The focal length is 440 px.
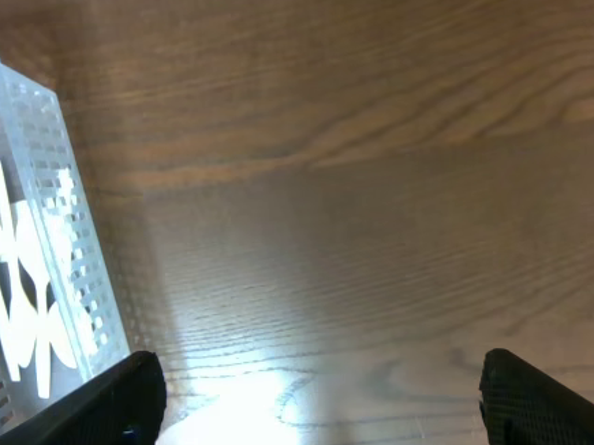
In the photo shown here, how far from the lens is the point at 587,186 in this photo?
37.7 cm

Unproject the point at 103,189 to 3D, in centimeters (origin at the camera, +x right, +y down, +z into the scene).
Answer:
(-16.2, -2.8, 37.6)

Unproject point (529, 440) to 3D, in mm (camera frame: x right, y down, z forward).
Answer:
(41, 38, 76)

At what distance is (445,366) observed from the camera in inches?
15.48

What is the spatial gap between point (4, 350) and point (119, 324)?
95 millimetres

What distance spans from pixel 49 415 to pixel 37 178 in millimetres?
277

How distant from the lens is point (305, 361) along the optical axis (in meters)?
0.392

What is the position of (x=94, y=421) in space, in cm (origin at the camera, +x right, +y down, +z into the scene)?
(-3.1, 3.1, 7.0)

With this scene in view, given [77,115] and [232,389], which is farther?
[232,389]

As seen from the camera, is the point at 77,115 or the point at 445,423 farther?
the point at 445,423

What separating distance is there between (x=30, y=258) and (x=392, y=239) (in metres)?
0.300

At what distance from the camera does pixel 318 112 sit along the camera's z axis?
0.370m

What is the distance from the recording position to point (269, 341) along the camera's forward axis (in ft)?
1.279

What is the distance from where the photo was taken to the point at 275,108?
1.213ft

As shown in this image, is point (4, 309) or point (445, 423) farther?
point (445, 423)

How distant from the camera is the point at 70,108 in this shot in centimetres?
36.9

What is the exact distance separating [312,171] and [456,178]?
125mm

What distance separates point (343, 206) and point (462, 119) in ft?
0.412

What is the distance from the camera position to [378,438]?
40.0 centimetres

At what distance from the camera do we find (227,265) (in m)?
0.383

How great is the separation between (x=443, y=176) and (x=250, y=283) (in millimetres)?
189
